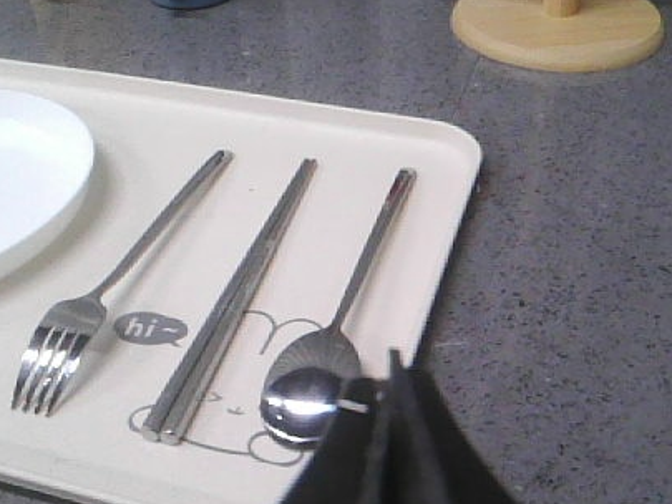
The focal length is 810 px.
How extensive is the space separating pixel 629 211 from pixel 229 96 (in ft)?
0.770

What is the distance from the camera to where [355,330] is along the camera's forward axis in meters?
0.344

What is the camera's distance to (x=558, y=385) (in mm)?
318

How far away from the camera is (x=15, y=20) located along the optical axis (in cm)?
60.1

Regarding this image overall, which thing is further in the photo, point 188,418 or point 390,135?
point 390,135

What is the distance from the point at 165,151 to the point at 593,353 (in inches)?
9.95

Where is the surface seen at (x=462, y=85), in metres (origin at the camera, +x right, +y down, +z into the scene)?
(0.080, -0.106, 0.514)

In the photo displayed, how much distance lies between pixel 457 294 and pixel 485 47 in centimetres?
24.5

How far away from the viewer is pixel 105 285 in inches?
13.81

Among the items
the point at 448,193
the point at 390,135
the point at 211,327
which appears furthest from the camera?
the point at 390,135

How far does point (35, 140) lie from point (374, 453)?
0.407 meters

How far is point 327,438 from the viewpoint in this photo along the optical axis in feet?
0.313

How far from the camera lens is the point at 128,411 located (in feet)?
1.034

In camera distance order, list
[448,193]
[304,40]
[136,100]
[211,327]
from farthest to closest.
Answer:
1. [304,40]
2. [136,100]
3. [448,193]
4. [211,327]

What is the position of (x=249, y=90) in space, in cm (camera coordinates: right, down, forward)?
(-5.4, -10.2, 51.4)

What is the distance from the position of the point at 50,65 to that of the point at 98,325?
279mm

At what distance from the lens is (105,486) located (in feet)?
0.951

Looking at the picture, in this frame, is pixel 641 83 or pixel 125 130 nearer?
pixel 125 130

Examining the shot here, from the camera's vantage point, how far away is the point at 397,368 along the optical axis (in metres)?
0.113

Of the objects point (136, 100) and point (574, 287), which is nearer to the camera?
point (574, 287)

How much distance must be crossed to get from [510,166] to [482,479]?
37.0cm

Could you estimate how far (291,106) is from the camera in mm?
472

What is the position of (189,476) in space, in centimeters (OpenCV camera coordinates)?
(-5.0, 7.8, 29.2)
